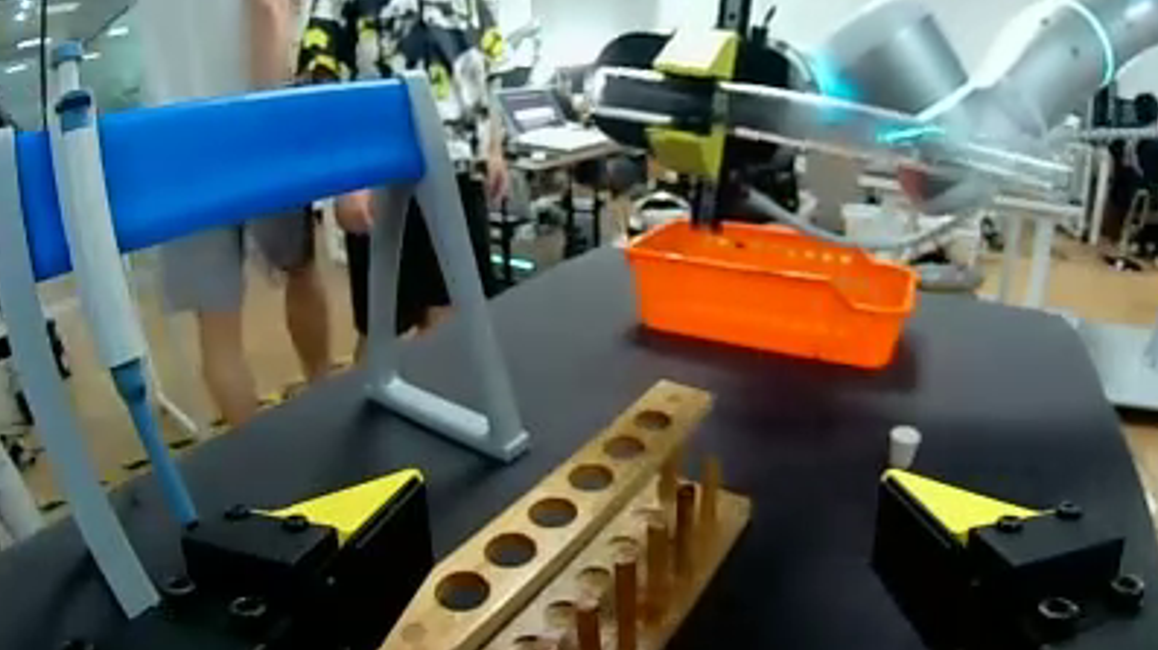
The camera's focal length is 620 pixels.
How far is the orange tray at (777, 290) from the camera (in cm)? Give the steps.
True size ≈ 27.6 cm
Opposite edges: (632, 261), (906, 316)
Size in the image = sqrt((906 - 632)^2 + (316 - 261)^2) = 279 px
Depth = focal length * true size / size in the image = 620 * 27.6 / 279 = 61.3 cm
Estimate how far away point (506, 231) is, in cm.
236.2
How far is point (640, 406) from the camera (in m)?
0.342
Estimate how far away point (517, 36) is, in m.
3.545
